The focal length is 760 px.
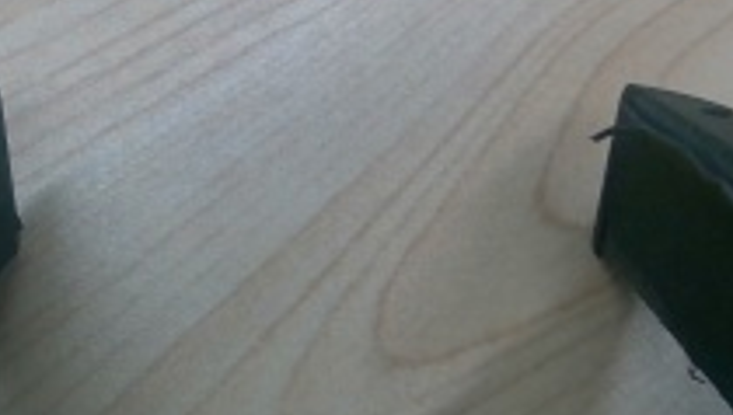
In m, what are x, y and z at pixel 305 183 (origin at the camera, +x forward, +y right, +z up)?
(0.106, -0.009, 0.003)

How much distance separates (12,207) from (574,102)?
81 millimetres

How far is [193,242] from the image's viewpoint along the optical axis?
0.101 m

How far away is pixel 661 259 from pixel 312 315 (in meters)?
0.041

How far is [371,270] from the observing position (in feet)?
0.338

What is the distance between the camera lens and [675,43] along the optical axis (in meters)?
0.120

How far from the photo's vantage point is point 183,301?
0.098 metres

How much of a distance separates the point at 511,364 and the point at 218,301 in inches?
1.51

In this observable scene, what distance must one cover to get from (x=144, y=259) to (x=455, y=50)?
0.055 m

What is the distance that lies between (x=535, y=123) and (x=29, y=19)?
0.077 meters

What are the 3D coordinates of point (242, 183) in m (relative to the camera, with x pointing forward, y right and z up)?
(0.104, -0.017, 0.003)

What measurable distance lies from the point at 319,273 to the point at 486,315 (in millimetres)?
22

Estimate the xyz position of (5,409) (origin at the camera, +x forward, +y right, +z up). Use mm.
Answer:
(91, -45, -25)

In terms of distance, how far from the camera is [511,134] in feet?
0.368

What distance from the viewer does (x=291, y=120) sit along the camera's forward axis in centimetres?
10.8

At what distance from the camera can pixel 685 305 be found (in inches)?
3.29

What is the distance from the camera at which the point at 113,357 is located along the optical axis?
0.095m

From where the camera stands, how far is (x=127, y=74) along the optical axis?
0.107m
